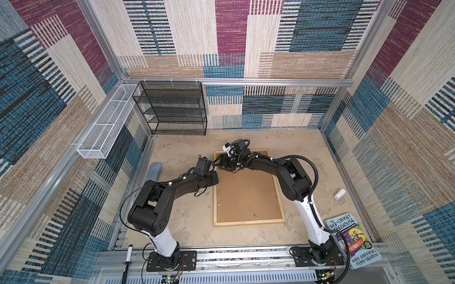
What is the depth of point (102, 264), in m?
0.76
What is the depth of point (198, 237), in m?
0.81
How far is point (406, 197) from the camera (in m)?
0.68
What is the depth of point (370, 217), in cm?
86.5
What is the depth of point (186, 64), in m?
0.91
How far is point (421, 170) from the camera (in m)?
0.62
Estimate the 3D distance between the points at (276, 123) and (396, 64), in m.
0.66
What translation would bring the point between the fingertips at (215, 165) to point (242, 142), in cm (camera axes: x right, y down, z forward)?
14.1, -12.5, -14.0
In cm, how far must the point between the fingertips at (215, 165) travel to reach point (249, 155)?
24.8
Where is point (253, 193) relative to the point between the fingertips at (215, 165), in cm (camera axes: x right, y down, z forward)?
20.3, 13.8, -6.3
